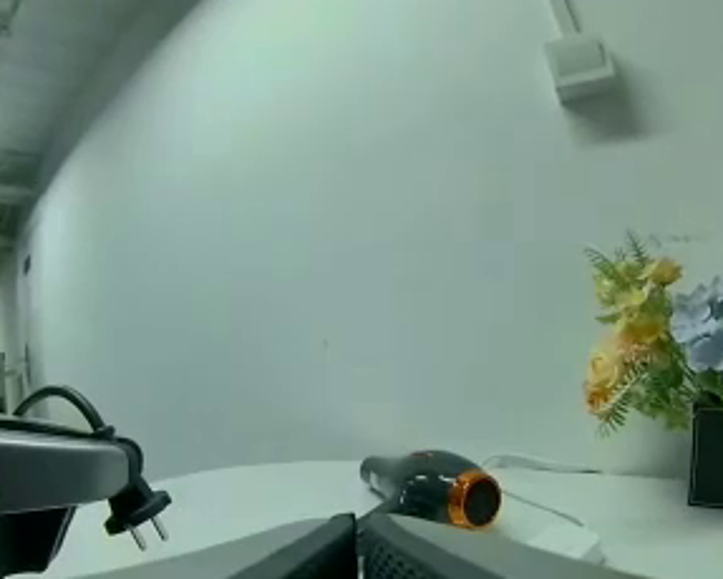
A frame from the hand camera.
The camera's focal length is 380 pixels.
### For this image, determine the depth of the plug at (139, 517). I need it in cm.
around 14.3 cm

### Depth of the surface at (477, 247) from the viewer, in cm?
around 59.7 cm

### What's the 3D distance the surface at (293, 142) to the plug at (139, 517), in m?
around 0.832 m

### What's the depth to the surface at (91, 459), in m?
around 0.130 m

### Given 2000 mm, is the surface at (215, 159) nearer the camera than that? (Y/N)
Y

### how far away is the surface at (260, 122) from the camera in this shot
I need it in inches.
around 36.3 in

